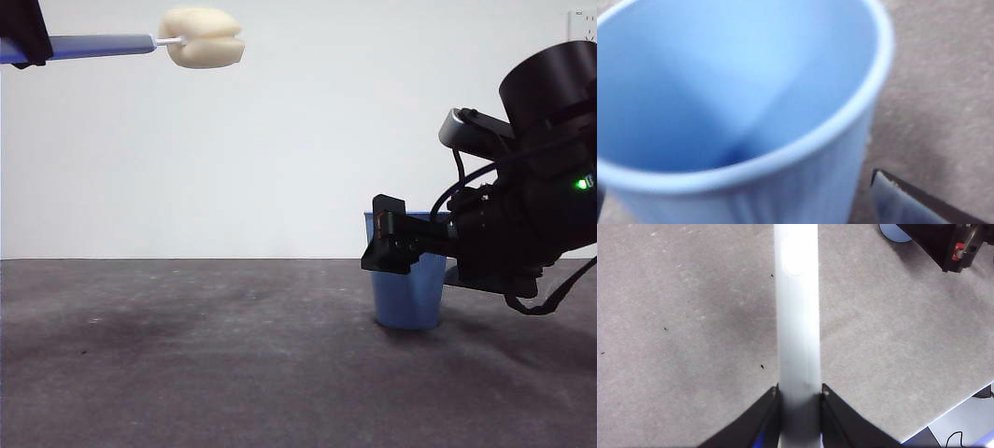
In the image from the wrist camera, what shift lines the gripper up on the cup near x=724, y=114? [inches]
0.2 in to the left, 0.5 in up

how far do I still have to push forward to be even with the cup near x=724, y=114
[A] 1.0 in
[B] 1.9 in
[A]

